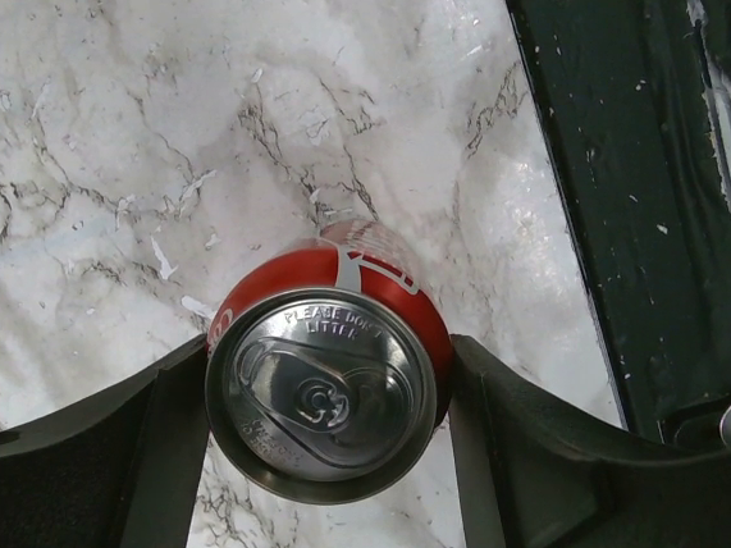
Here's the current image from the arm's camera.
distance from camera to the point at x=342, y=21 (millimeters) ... 206
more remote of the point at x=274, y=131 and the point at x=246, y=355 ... point at x=274, y=131
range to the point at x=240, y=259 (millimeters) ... 227
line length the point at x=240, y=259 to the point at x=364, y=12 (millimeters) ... 116
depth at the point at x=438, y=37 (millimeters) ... 205
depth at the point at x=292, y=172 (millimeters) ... 218
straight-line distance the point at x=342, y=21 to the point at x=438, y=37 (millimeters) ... 40
